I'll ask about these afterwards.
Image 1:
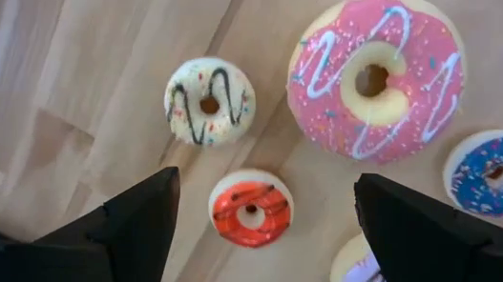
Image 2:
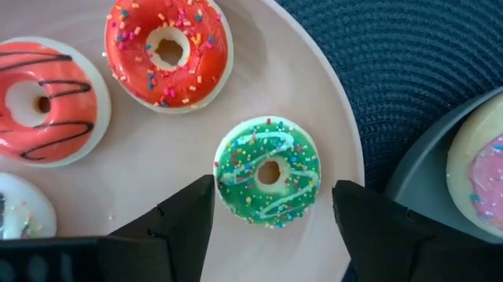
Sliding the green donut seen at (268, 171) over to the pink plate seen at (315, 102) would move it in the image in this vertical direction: up.
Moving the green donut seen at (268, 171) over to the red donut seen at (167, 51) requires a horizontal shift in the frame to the left.
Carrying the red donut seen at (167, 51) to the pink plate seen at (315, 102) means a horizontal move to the right in the frame.
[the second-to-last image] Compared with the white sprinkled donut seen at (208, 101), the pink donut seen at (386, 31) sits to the right in the photo.
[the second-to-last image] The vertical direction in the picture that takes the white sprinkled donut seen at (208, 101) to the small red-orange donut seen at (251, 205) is down.
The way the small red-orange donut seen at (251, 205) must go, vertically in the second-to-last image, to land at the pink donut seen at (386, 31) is up.
